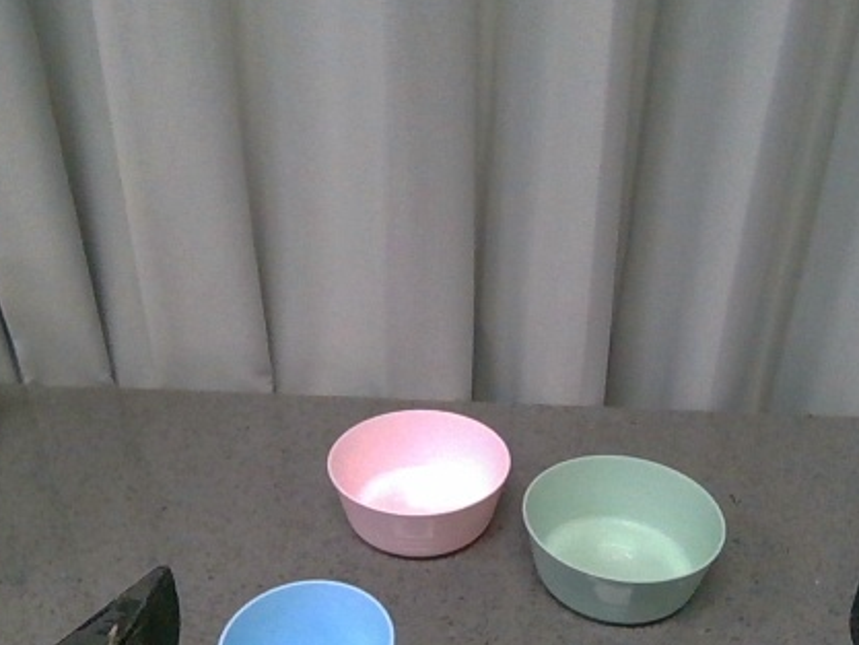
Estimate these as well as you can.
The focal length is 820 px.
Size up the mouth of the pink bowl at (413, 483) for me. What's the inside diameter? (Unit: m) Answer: 0.114
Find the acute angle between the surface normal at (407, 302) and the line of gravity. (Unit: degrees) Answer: 84
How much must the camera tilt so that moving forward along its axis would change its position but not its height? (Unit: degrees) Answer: 25
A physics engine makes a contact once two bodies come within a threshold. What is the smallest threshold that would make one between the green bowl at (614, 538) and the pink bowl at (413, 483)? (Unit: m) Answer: 0.015
